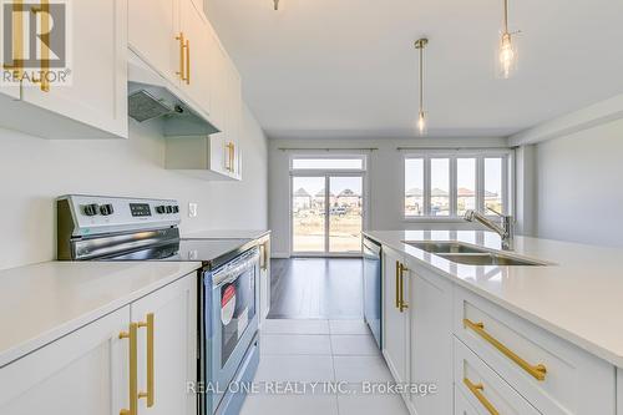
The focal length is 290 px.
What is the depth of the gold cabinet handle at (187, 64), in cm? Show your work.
Edge pixels: (187, 39), (188, 84)
Actual span ≈ 24.0 cm
Span in the image = √((188 - 187)² + (84 - 39)²) = 45 px
Depth = focal length · actual span / span in the image = 290 · 24.0 / 45 = 154.7 cm
